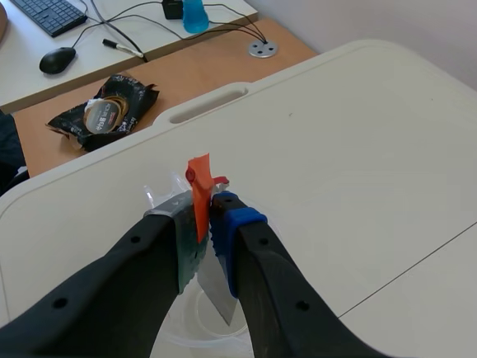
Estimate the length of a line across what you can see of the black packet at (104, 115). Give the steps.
Real size ~ 18.9 cm
Endpoints: (71, 140), (146, 86)
Size in the image = sqrt((146 - 71)**2 + (140 - 86)**2) = 92 px
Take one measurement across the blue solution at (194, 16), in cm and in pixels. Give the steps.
Real size ~ 6.2 cm
Endpoints: (183, 16), (207, 16)
Size in the image = 207 - 183 = 24 px
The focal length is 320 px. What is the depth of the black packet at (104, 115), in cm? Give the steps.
Distance = focal length * real size / size in the image = 320 * 18.9 / 92 = 65.7 cm
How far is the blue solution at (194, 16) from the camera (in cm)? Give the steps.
Distance = focal length * real size / size in the image = 320 * 6.2 / 24 = 82.7 cm
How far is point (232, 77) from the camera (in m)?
0.76
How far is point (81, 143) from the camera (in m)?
0.61
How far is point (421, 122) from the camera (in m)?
0.35
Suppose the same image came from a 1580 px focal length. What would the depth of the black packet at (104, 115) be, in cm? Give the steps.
Distance = focal length * real size / size in the image = 1580 * 18.9 / 92 = 324.6 cm
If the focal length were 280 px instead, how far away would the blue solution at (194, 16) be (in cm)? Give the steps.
Distance = focal length * real size / size in the image = 280 * 6.2 / 24 = 72.3 cm
